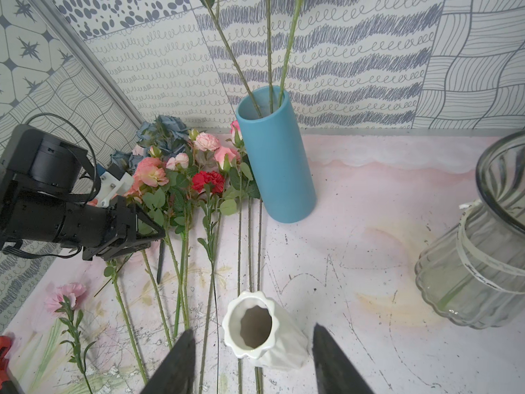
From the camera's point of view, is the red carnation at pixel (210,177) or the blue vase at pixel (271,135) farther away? the red carnation
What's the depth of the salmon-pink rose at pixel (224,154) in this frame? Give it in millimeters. roughly 531 millimeters
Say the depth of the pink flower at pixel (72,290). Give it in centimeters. roughly 49.1 centimeters
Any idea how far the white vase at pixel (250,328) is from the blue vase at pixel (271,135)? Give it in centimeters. roughly 20.8 centimeters
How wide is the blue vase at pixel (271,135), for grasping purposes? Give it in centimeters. roughly 8.0 centimeters
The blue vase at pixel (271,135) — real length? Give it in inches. roughly 8.5 inches
